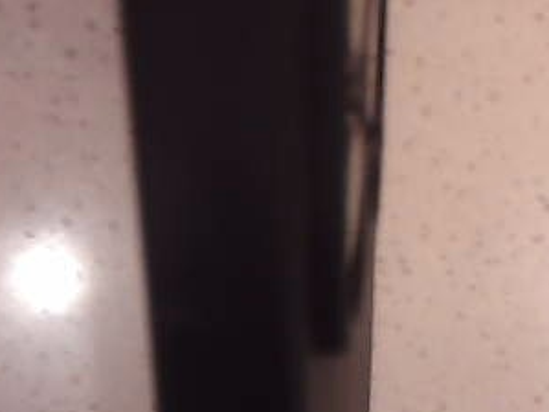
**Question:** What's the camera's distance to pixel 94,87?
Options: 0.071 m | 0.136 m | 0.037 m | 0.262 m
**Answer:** 0.136 m

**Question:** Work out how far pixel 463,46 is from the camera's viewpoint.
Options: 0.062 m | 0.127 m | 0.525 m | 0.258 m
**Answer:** 0.127 m

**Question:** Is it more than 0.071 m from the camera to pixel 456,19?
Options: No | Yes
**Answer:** Yes

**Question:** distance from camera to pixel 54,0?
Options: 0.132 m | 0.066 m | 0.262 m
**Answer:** 0.132 m

